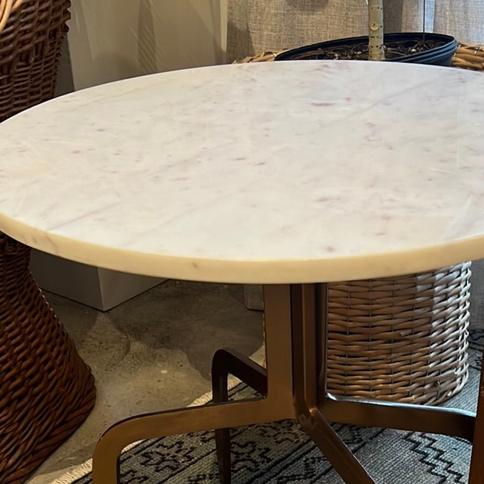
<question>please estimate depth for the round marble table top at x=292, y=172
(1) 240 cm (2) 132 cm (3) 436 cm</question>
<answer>2</answer>
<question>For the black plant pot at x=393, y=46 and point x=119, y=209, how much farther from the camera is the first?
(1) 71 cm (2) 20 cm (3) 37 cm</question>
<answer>1</answer>
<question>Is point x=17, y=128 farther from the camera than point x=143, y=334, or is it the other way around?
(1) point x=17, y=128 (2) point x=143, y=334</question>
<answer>2</answer>
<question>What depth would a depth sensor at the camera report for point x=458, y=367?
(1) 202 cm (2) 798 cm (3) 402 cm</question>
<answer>1</answer>
